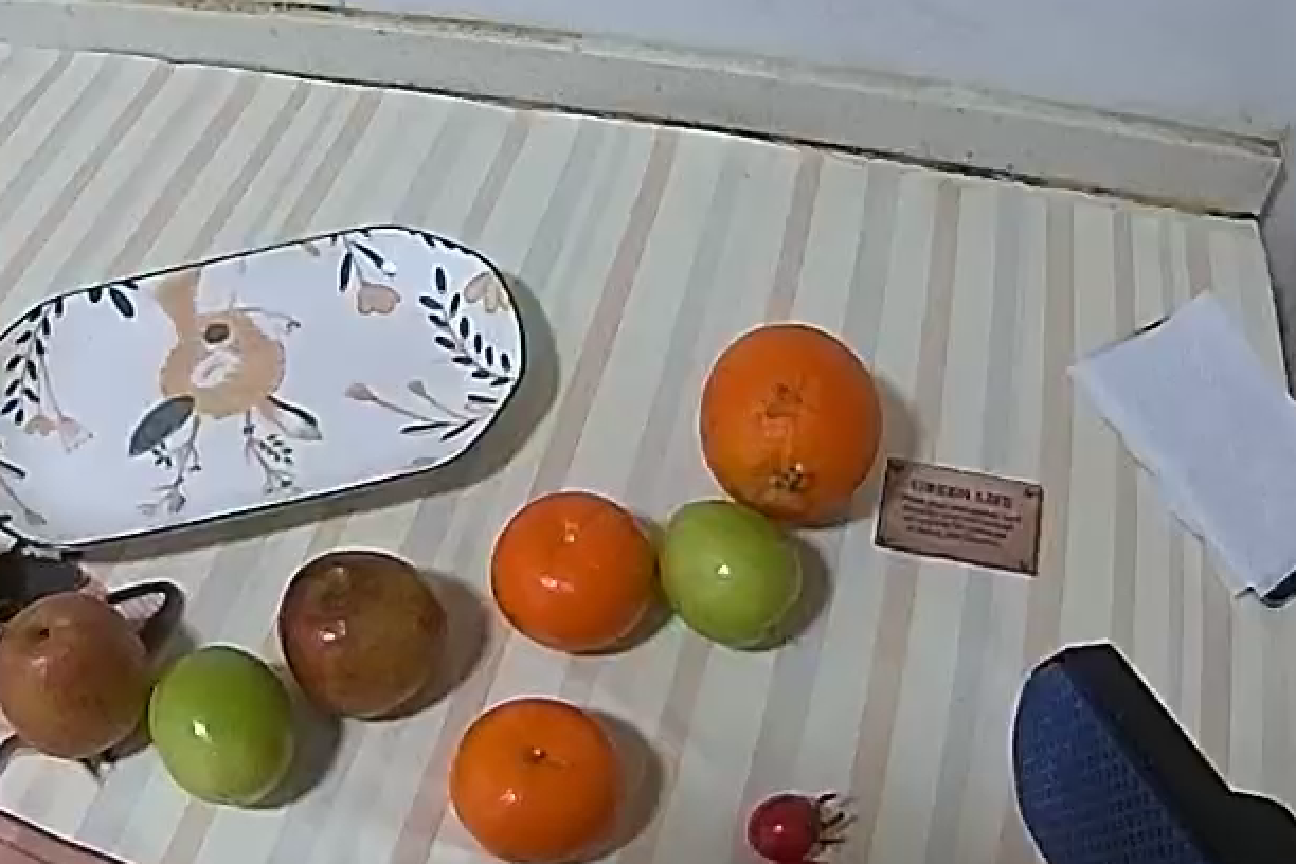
If this image were projected onto a see-through screen, is the small brown plaque near (932, 509) on the right or left for viewers on the projector's side?

right

In a list sorted by increasing x-coordinate, would an object exactly at the image centre come before or after the oval floral plate near (356, 356)?

after

